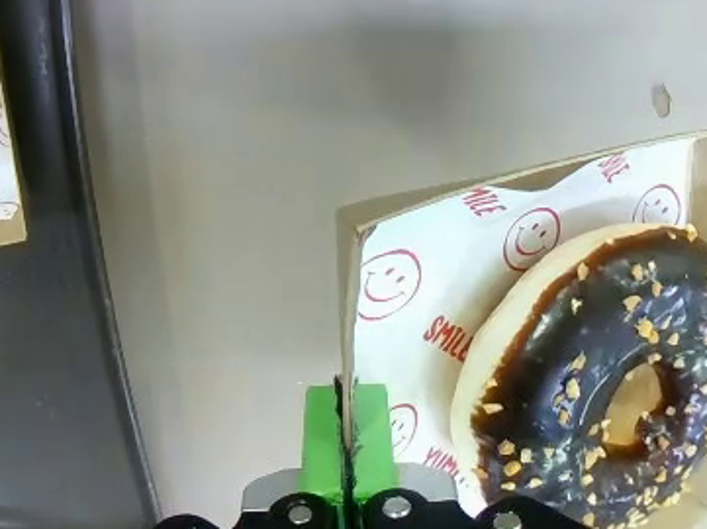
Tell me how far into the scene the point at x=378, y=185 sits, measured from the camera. 31.5 centimetres.
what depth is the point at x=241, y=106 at 29.6 centimetres.
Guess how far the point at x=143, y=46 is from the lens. 28.2 centimetres.
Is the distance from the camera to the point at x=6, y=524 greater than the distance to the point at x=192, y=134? Yes.
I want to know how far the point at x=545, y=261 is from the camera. 15.5 centimetres.
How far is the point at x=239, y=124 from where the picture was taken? 29.9 centimetres.
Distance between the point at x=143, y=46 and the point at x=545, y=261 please 20.4 centimetres.
